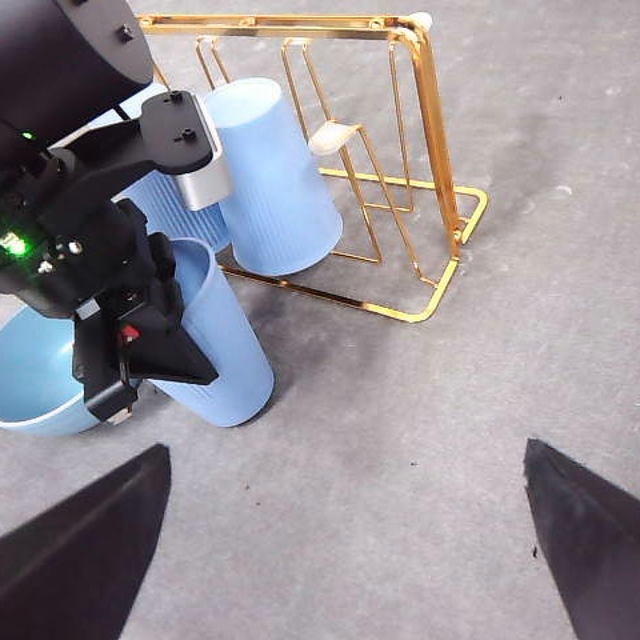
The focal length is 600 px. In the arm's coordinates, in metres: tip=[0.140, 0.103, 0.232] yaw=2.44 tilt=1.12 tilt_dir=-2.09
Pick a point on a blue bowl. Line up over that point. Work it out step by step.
Blue bowl: pixel (24, 390)
Where the gripper would land: below the picture
Offset right in the picture ≈ -0.309 m
Offset up in the picture ≈ 0.191 m
Picture right, in the arm's axes = (cos(yaw), sin(yaw)) = (cos(2.44), sin(2.44)) = (-0.764, 0.645)
Picture up, in the arm's axes = (-sin(yaw), cos(yaw)) = (-0.645, -0.764)
Move = offset right × picture right + offset up × picture up = -0.309 × (-0.764, 0.645) + 0.191 × (-0.645, -0.764) = (0.113, -0.345) m
Goal = tip + move = (0.140, 0.103) + (0.113, -0.345) = (0.253, -0.242) m
Distance to move = √(0.113² + (-0.345)²) = 0.363 m
Lined up before moving (within 0.02 m)? 0.363 ≥ 0.02, so no
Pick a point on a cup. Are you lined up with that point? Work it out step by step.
Cup: pixel (283, 219)
Where the gripper would land: below the picture
Offset right in the picture ≈ -0.087 m
Offset up in the picture ≈ 0.244 m
Picture right, in the arm's axes = (cos(yaw), sin(yaw)) = (cos(2.44), sin(2.44)) = (-0.764, 0.645)
Picture up, in the arm's axes = (-sin(yaw), cos(yaw)) = (-0.645, -0.764)
Move = offset right × picture right + offset up × picture up = -0.087 × (-0.764, 0.645) + 0.244 × (-0.645, -0.764) = (-0.091, -0.243) m
Goal = tip + move = (0.140, 0.103) + (-0.091, -0.243) = (0.049, -0.140) m
Distance to move = √((-0.091)² + (-0.243)²) = 0.259 m
Lined up (within 0.02 m)? 0.259 ≥ 0.02, so no
